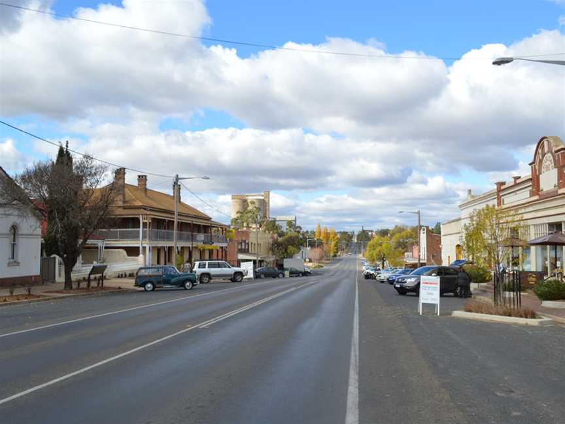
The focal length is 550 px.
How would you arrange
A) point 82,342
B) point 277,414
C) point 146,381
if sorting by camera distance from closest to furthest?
point 277,414 → point 146,381 → point 82,342

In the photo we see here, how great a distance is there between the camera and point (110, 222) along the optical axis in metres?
30.9

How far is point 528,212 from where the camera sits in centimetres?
3186

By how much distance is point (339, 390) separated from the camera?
7.71m

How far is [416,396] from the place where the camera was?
292 inches

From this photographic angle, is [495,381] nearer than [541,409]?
No

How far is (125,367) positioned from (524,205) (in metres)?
28.8

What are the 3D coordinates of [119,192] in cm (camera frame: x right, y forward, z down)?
(-893, 3011, -110)

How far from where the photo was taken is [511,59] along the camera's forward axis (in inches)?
527

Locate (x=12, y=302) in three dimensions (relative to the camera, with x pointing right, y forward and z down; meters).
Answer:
(-11.36, 23.06, 3.81)

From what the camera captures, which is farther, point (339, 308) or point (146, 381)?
point (339, 308)

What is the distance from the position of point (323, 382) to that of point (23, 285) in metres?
28.3

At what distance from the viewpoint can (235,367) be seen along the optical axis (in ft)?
30.2

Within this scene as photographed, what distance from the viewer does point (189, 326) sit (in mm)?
14570

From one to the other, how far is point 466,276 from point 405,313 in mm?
11135

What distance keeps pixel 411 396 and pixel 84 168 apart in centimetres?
2535

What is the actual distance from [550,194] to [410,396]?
2494 centimetres

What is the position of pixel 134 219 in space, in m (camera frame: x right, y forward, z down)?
(-13.89, 51.38, 0.71)

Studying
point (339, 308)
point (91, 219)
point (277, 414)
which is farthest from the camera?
point (91, 219)

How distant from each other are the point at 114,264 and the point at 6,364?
35.6 m

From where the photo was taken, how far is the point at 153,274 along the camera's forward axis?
112 feet

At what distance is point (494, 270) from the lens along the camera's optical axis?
20.1m

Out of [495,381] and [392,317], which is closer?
[495,381]
